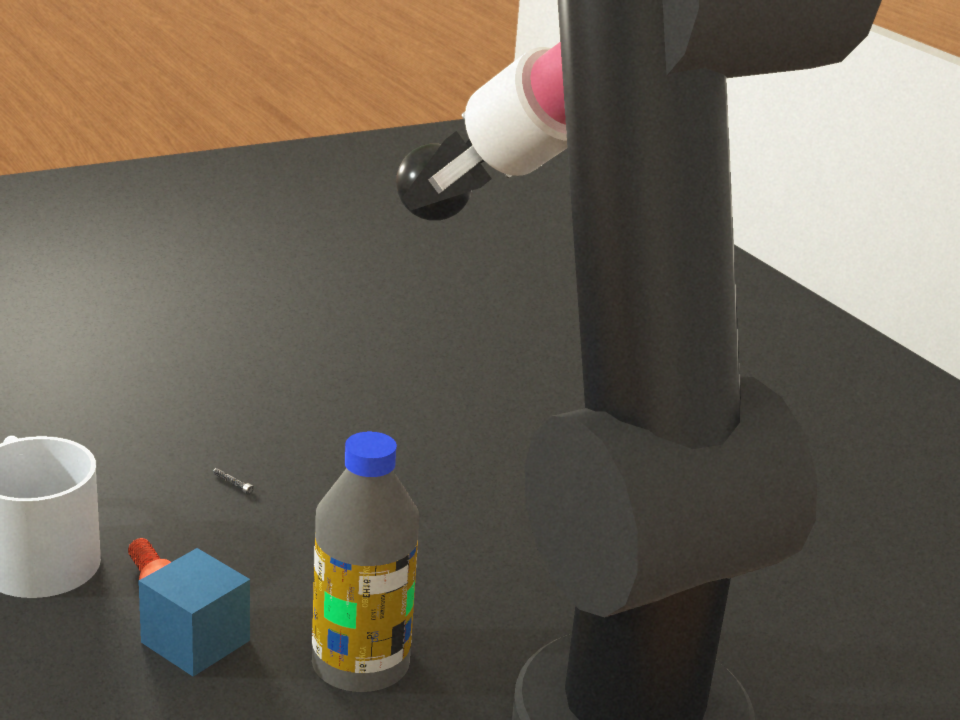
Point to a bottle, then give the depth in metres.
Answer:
(364, 571), 0.893 metres

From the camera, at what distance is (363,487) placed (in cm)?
88.5

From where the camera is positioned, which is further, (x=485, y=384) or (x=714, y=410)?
(x=485, y=384)

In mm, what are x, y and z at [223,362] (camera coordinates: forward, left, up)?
(1297, 221, -2)

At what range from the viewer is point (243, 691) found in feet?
3.046

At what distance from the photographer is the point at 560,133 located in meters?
0.882

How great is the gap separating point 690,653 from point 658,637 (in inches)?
0.96

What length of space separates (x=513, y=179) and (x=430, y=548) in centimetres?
74.3

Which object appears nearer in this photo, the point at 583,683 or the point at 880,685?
the point at 583,683

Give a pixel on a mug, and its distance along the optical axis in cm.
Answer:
(47, 527), 97.2 cm

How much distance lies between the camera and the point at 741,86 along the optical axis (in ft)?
5.103

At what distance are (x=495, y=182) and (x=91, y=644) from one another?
89.3cm

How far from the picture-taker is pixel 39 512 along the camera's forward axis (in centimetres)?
96.4

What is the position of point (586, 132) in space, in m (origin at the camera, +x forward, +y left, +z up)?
(0.762, -0.054, 0.115)

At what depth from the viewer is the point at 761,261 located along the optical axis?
1.576 m

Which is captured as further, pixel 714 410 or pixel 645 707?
pixel 645 707

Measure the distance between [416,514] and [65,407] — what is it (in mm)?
426

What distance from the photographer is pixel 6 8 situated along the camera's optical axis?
4.486 meters

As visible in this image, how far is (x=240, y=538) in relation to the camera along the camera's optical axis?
1.070 metres
